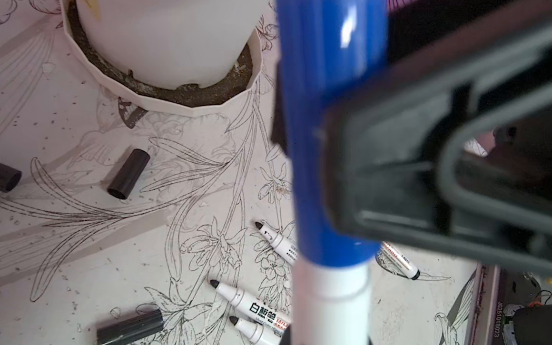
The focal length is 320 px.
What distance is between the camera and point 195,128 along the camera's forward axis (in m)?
0.296

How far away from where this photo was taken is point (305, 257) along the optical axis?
48 mm

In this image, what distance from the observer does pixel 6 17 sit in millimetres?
267

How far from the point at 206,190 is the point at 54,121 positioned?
11.2cm

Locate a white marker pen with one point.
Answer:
(330, 319)

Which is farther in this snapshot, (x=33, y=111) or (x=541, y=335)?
(x=541, y=335)

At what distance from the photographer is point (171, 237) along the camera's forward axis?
9.94 inches

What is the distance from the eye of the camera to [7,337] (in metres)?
0.200

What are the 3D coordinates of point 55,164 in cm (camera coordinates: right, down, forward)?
(-14.4, -0.5, 24.2)

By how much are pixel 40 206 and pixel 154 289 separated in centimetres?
8.6

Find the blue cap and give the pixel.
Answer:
(330, 106)

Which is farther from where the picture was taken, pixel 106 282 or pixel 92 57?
pixel 92 57

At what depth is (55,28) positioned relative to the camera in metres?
0.279

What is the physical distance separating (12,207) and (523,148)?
26.7cm

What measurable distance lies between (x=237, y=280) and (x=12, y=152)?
0.167m

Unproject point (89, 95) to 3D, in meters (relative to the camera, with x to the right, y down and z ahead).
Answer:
(-0.139, -0.056, 0.270)

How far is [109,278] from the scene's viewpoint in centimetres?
22.8

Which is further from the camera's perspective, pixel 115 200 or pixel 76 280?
pixel 115 200

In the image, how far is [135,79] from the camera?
283 millimetres
